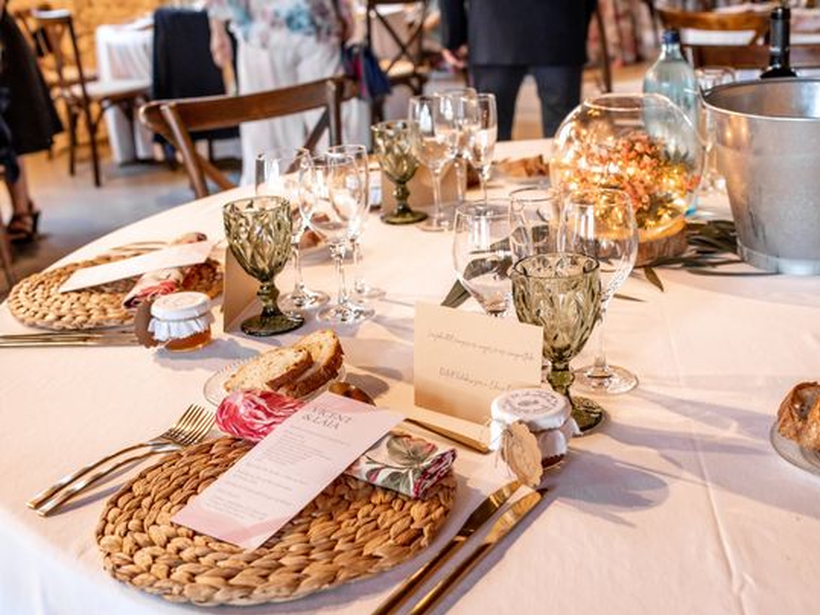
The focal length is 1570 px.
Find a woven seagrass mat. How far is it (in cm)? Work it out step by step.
Location: (279, 562)
Endpoints: (96, 535), (443, 522)
Span in the image = √((443 - 96)² + (535 - 522)²) = 347 px
Real span ≈ 29.9 cm
Depth = focal length · real span / span in the image = 1570 · 29.9 / 347 = 135.3 cm
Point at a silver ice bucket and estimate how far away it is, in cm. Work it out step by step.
Location: (794, 163)
Endpoints: (772, 270), (814, 79)
Span in the image = √((814 - 772)² + (270 - 79)²) = 196 px
Real span ≈ 23.5 cm
Depth = focal length · real span / span in the image = 1570 · 23.5 / 196 = 188.2 cm
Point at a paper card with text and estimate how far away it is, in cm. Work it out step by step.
Location: (285, 469)
Endpoints: (197, 530), (379, 408)
Span in the image = √((379 - 197)² + (530 - 408)²) = 219 px
Real span ≈ 20.1 cm
Depth = focal length · real span / span in the image = 1570 · 20.1 / 219 = 144.1 cm
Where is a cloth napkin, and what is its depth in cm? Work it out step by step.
Location: (371, 468)
Endpoints: (222, 404), (444, 474)
Span in the image = √((444 - 222)² + (474 - 404)²) = 233 px
Real span ≈ 21.3 cm
Depth = focal length · real span / span in the image = 1570 · 21.3 / 233 = 143.5 cm
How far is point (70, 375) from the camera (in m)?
1.726
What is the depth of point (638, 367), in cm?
169.3
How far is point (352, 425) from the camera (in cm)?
148.5
